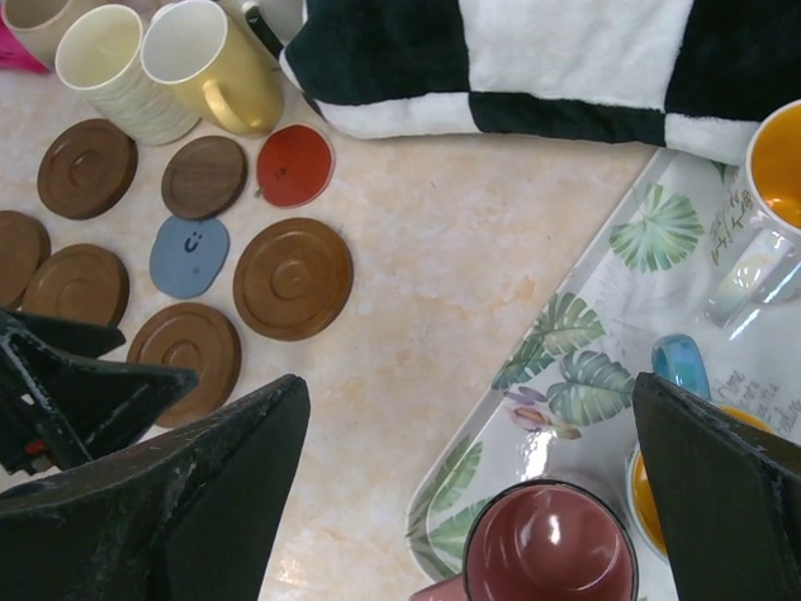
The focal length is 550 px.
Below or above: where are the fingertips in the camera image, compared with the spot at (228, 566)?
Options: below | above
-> above
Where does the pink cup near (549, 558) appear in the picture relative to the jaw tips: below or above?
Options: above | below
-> below
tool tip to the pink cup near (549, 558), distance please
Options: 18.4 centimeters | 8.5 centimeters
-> 18.4 centimeters
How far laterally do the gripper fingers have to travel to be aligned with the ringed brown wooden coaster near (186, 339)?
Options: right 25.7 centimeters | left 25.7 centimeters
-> left 25.7 centimeters
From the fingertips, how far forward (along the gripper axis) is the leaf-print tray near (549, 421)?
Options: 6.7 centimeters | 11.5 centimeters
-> 11.5 centimeters
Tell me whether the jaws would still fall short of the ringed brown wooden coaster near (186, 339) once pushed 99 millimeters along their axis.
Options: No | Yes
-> Yes
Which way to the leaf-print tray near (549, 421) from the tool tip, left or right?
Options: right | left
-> right
